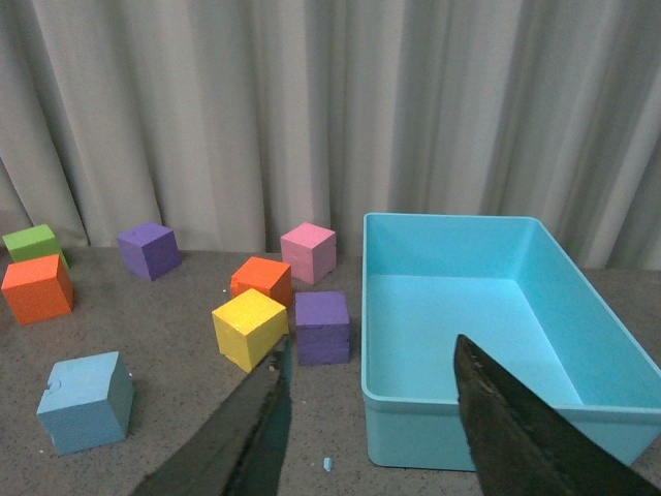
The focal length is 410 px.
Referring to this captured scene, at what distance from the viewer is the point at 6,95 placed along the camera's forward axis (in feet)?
1.861

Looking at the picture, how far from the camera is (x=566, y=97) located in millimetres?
568

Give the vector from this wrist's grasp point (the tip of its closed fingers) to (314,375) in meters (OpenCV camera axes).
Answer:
(-0.026, 0.112, 0.353)

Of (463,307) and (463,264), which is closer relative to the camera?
(463,307)

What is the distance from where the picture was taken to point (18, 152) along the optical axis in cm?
60.5

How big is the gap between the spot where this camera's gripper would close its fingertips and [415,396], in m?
0.359

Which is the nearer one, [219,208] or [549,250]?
[549,250]

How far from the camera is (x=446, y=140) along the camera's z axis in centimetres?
63.8

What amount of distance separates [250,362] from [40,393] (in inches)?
8.97

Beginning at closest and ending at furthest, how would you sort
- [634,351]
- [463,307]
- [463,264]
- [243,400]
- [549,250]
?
1. [243,400]
2. [634,351]
3. [549,250]
4. [463,307]
5. [463,264]

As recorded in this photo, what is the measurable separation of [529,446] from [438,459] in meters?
0.316

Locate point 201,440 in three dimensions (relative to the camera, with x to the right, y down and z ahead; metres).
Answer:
(-0.021, 0.030, 0.066)

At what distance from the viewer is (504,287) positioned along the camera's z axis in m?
0.595

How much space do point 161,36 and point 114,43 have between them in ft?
0.207

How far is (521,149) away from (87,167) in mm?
668

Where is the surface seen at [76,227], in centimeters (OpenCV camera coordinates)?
(-43.4, -4.3, 69.7)

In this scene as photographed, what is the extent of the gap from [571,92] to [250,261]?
49.5cm

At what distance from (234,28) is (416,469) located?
56.1cm

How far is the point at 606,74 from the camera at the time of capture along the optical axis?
1.790ft

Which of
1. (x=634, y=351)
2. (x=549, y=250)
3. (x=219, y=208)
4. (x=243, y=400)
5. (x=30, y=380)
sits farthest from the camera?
(x=219, y=208)

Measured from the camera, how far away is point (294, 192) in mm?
651

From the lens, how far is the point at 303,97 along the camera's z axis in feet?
1.852

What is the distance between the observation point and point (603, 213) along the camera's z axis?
2.073 feet

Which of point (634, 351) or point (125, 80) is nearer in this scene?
point (634, 351)

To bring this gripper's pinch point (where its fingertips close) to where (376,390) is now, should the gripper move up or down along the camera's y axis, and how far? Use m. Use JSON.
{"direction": "down", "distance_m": 0.122}

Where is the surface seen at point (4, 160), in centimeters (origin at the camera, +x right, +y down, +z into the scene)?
(-49.3, -14.0, 61.4)

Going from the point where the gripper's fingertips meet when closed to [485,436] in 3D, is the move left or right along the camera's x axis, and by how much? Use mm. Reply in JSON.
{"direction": "right", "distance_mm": 23}
